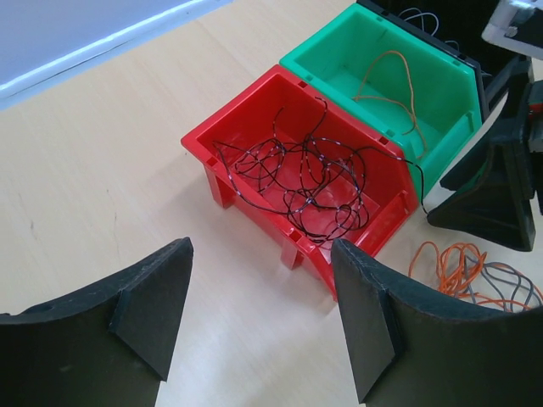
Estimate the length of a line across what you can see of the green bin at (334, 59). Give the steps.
Physical span ≈ 18.0 cm
Edges: (329, 23), (463, 145)
Span in pixels = sqrt((463 - 329)^2 + (145 - 23)^2) = 181 px
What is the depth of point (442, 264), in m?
0.303
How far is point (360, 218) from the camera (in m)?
0.324
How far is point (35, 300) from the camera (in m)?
0.290
